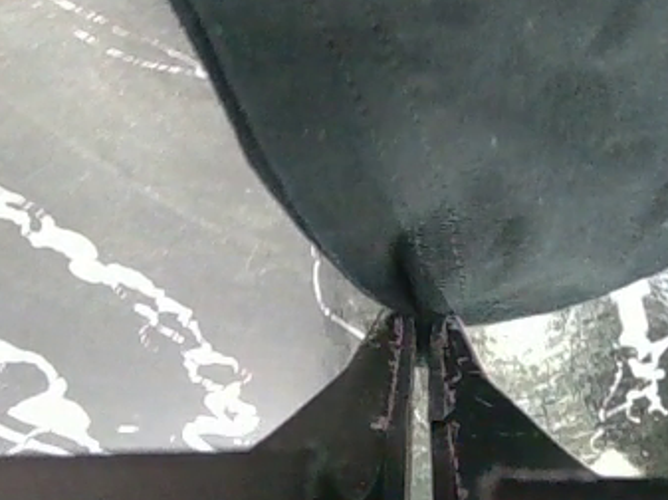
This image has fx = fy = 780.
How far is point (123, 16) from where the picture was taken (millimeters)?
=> 121 mm
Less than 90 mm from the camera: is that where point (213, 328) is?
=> no
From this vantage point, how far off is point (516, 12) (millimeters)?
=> 118 mm
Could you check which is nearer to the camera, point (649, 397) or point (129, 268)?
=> point (129, 268)
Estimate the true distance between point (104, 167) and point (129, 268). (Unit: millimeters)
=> 28 mm
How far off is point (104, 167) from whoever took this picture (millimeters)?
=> 144 mm
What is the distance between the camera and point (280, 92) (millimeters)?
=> 129 mm
